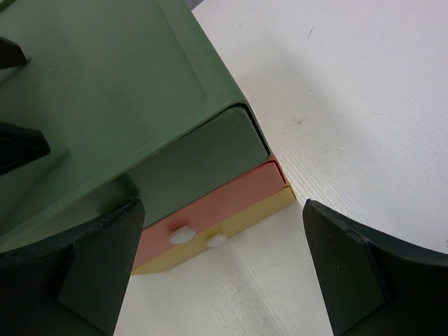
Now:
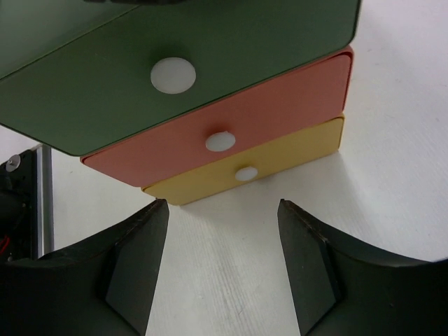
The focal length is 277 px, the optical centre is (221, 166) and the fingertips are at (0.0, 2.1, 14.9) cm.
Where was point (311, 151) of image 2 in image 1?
[271, 206]
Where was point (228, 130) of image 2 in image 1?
[186, 225]
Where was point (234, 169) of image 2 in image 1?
[206, 237]
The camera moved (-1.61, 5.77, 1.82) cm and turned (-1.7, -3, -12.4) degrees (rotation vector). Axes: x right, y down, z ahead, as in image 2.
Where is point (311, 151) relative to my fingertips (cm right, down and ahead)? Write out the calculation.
In image 1: (271, 206)
Lens distortion: small
Without the rotation = (271, 206) rotated by (1.7, 3, 12.4) degrees = (277, 209)
Parallax in y = 209 − 151 = 58 px
Pixels from centre = 209 − 166 = 43 px
Depth = (focal length × move down − pixels from centre × move ahead) ÷ parallax = (277 × 5.77 − 43 × 1.82) ÷ 58 = (1598.29 − 78.26) ÷ 58 = 1520.03 ÷ 58 = 26.2 cm
Right of the camera = (x − centre x) × depth ÷ focal length = (311 − 221) × 26.2 ÷ 277 = 8.5 cm
Down from the camera = (y − centre y) × depth ÷ focal length = (151 − 166) × 26.2 ÷ 277 = -1.4 cm
From the fingertips = (right, down, depth) − fingertips = (8.5, -1.4, 26.2) − (0.0, 2.1, 14.9) = (8.5, -3.5, 11.3) cm
Would closing now pinch that exact spot? no
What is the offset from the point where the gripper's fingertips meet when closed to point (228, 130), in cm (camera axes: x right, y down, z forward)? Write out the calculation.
In image 1: (186, 225)
Lens distortion: small
Without the rotation = (186, 225) rotated by (1.7, 3, 12.4) degrees = (190, 209)
Parallax in y = 209 − 130 = 79 px
Pixels from centre = 209 − 166 = 43 px
Depth = (focal length × move down − pixels from centre × move ahead) ÷ parallax = (277 × 5.77 − 43 × 1.82) ÷ 79 = (1598.29 − 78.26) ÷ 79 = 1520.03 ÷ 79 = 19.2 cm
Right of the camera = (x − centre x) × depth ÷ focal length = (228 − 221) × 19.2 ÷ 277 = 0.5 cm
Down from the camera = (y − centre y) × depth ÷ focal length = (130 − 166) × 19.2 ÷ 277 = -2.5 cm
From the fingertips = (right, down, depth) − fingertips = (0.5, -2.5, 19.2) − (0.0, 2.1, 14.9) = (0.5, -4.6, 4.3) cm
Would closing now pinch that exact spot? no
